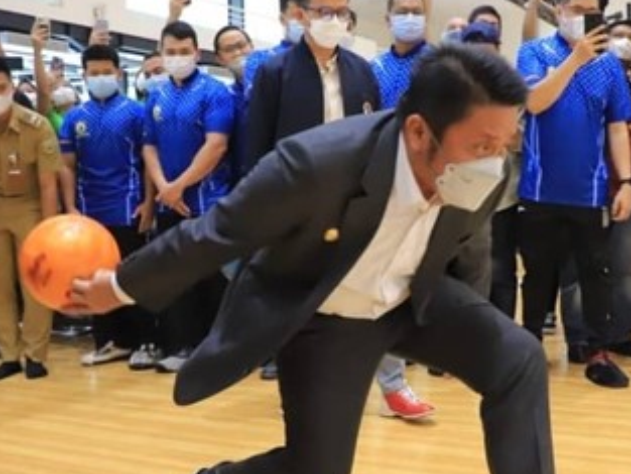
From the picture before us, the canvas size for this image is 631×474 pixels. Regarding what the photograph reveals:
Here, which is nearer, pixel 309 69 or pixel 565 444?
pixel 565 444

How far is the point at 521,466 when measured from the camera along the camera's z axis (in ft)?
5.52

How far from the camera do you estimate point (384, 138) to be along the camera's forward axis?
5.36ft

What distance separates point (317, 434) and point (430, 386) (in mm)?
1951

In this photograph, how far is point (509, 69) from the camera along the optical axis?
154 cm

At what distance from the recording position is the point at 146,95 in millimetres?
4851

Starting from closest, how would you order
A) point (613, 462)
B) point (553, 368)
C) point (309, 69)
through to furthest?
point (613, 462) < point (309, 69) < point (553, 368)

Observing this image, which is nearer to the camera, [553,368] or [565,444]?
[565,444]

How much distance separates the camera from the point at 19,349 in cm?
443

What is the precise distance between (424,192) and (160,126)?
2.78m

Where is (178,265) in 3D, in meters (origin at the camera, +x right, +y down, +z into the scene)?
(-0.25, 0.05, 1.65)

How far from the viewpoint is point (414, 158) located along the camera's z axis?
1.64 metres

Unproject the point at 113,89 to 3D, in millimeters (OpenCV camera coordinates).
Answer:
(-997, -736, 4527)

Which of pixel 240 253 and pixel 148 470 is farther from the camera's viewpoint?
pixel 148 470

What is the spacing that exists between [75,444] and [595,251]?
2.10 metres

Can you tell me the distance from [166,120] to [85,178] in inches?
24.9

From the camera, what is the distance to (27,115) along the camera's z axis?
13.9 ft

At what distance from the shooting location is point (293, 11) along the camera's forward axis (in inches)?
142

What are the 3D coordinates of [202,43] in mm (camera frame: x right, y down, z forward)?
(-1839, -3206, 14831)

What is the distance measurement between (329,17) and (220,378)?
1803 mm

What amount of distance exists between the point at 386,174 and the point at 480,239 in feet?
5.70

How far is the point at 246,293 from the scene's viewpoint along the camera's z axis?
1.77m

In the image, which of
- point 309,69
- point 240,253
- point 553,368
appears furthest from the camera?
point 553,368
